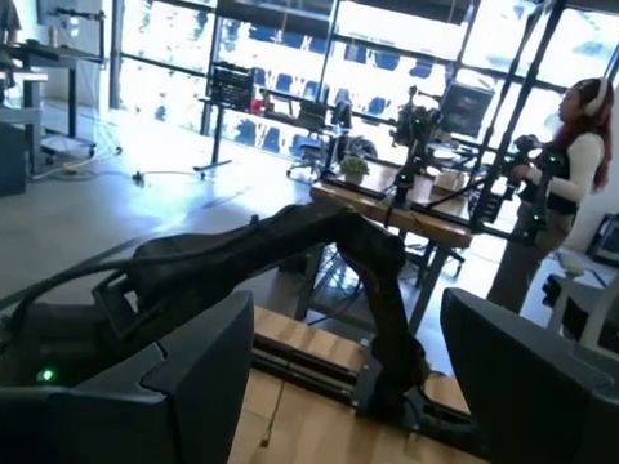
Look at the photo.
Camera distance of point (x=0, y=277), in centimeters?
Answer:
223.3 cm
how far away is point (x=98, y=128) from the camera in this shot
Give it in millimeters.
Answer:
4734 mm
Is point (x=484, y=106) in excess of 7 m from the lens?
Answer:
No
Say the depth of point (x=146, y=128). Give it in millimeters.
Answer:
5001 mm
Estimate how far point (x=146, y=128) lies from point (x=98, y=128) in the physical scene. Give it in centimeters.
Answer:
52.1 cm
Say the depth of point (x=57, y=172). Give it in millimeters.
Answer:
3737 mm
